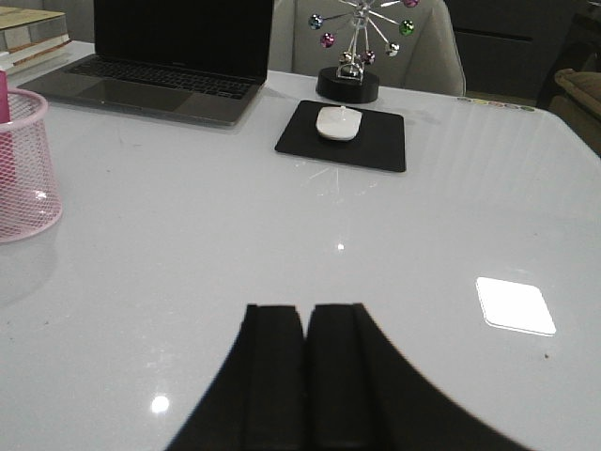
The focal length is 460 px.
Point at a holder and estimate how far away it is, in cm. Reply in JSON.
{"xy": [30, 201], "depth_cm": 37.9}
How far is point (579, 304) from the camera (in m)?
0.390
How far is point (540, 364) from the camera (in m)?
0.330
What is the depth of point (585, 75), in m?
1.476
